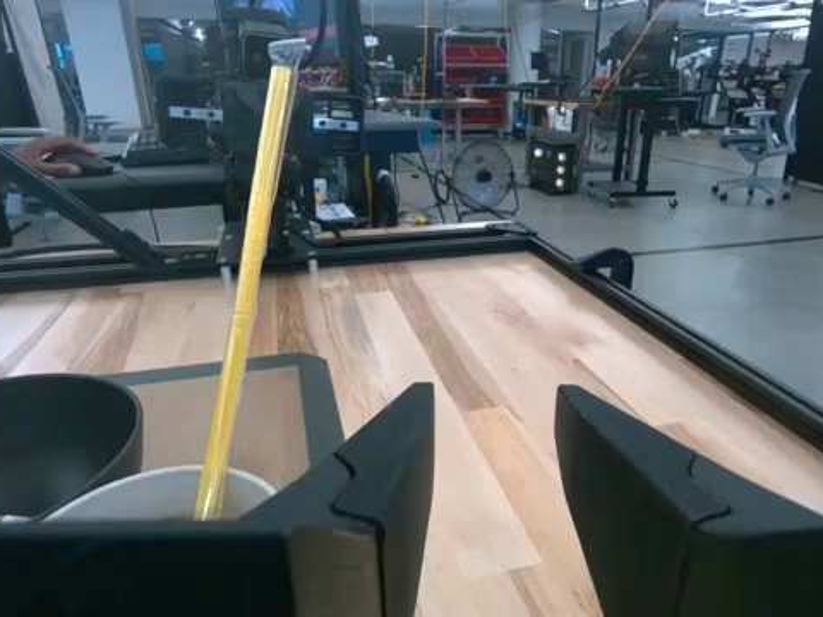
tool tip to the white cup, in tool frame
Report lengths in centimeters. left: 11.5, down: 7.8, forward: 6.7
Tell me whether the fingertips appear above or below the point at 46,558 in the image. above
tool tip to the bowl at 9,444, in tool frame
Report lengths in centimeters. left: 26.9, down: 13.3, forward: 17.9
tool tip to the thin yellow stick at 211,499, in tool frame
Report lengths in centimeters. left: 9.0, down: 7.1, forward: 5.7
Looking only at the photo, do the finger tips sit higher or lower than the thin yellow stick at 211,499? higher
